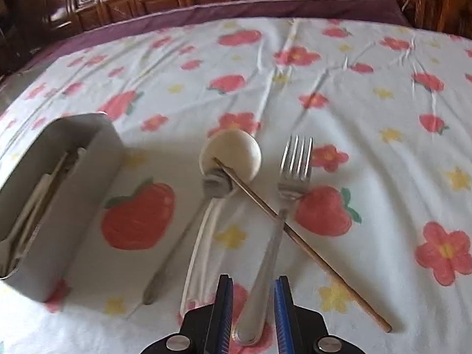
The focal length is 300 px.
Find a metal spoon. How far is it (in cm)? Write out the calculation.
Pixel: (218, 185)
Edge pixels: (151, 278), (224, 173)
Apparent size = √((224 − 151)² + (278 − 173)²) = 128 px
Actual size ≈ 10.9 cm
Distance from the camera = focal length × actual size ÷ apparent size = 300 × 10.9 ÷ 128 = 25.5 cm
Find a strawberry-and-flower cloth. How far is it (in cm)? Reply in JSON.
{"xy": [441, 202], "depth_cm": 22.8}
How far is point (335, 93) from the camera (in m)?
0.33
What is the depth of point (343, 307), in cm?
19.5
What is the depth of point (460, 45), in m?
0.40
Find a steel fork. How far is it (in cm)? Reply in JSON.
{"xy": [297, 158], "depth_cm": 27.8}
